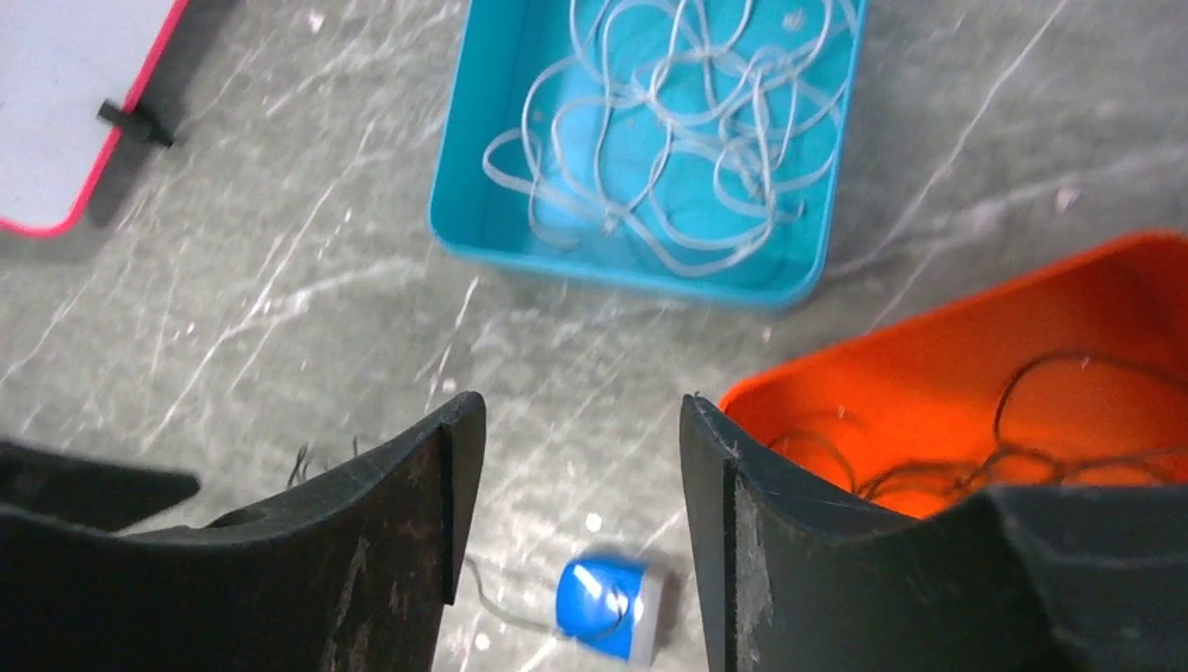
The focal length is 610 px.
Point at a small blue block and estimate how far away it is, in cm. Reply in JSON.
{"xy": [608, 587], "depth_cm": 29.1}
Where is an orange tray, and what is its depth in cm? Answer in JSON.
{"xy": [1062, 343], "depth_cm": 25.8}
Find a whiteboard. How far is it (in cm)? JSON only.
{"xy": [80, 45], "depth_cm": 38.2}
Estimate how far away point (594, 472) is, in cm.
32.0
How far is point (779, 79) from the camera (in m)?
0.298
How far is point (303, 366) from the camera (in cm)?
38.0
